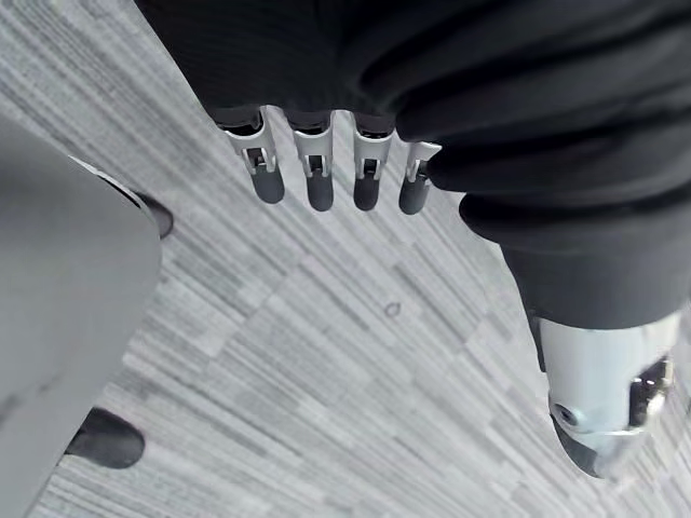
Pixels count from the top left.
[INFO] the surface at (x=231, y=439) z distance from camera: 0.617 m
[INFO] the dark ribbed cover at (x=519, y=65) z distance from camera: 0.049 m
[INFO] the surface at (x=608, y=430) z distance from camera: 0.127 m
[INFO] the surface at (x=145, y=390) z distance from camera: 0.547 m
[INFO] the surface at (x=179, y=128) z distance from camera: 0.523 m
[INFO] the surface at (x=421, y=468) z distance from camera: 0.830 m
